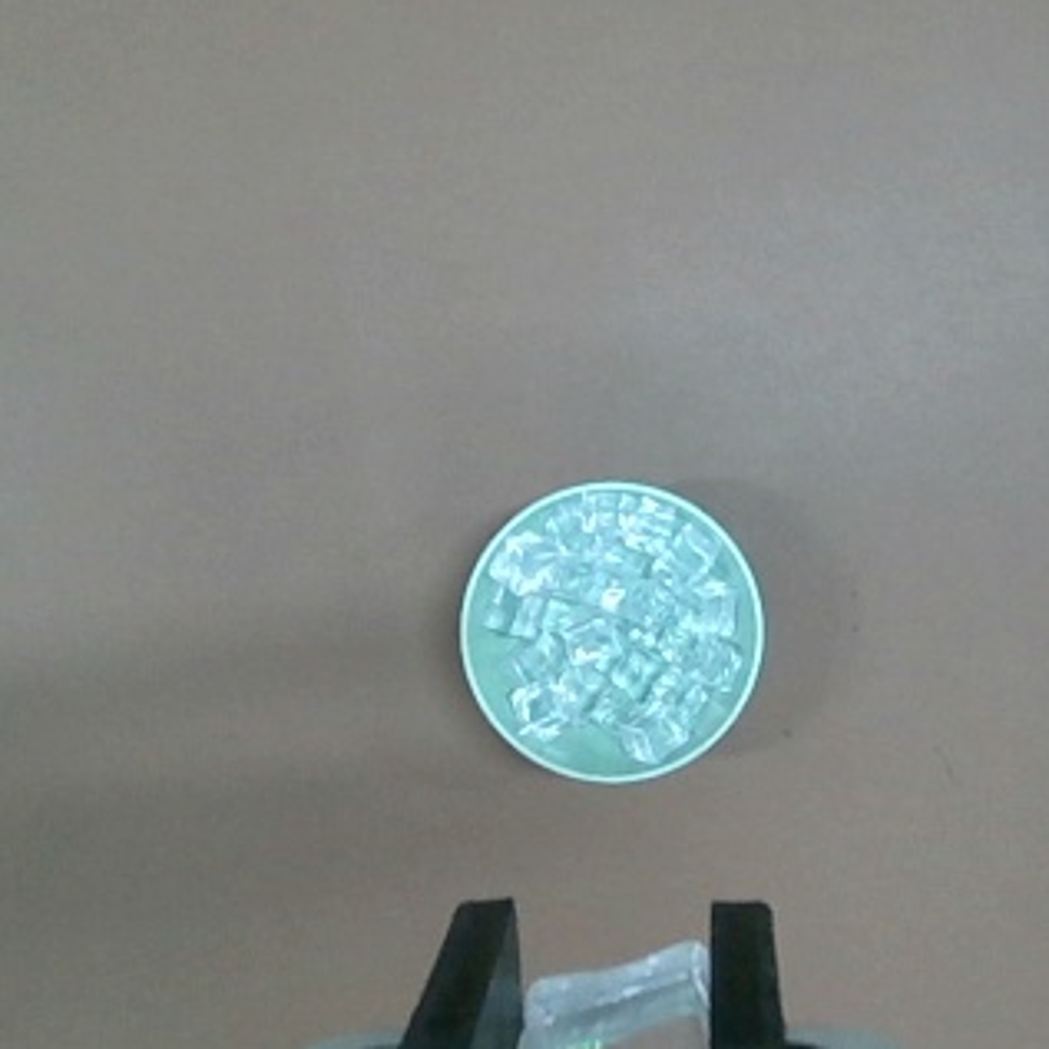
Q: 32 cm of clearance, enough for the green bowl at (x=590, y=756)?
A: Yep.
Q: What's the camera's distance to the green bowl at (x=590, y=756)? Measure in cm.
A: 59
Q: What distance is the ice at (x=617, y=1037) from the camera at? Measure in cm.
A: 16
